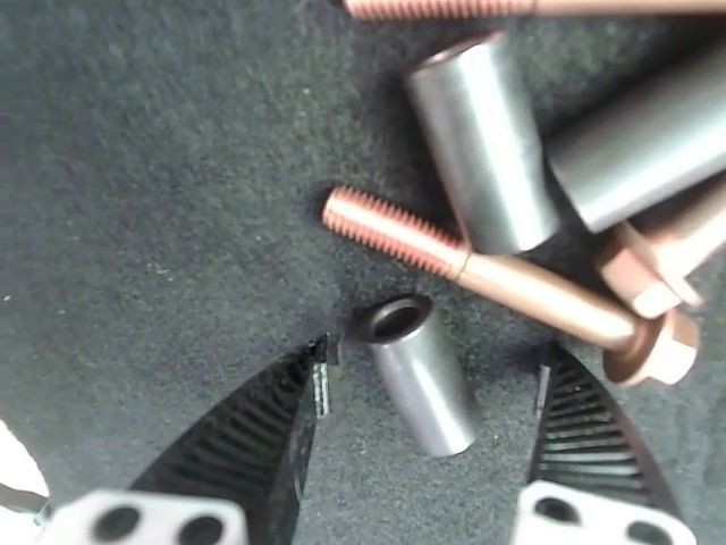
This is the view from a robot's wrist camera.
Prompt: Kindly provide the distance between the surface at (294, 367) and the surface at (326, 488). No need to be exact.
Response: 74 mm

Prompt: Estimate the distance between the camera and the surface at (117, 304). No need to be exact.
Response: 140 mm

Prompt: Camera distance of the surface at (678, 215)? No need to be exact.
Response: 99 mm

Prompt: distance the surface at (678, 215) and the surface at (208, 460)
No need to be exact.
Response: 98 mm

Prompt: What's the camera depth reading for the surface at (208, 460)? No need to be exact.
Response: 90 mm

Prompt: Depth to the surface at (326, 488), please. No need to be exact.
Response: 172 mm

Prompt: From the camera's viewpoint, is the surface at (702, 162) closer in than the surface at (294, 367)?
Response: Yes

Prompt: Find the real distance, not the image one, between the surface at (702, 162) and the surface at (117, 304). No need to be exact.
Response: 136 mm

